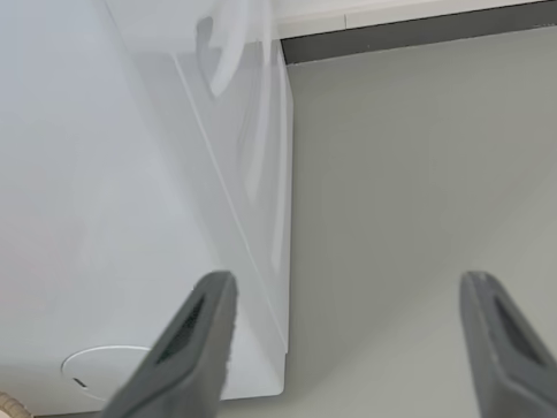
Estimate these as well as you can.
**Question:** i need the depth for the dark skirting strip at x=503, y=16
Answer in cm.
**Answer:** 85.6 centimetres

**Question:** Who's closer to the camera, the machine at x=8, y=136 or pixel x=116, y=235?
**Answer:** the machine at x=8, y=136

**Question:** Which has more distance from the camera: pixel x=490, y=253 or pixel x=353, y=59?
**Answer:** pixel x=353, y=59

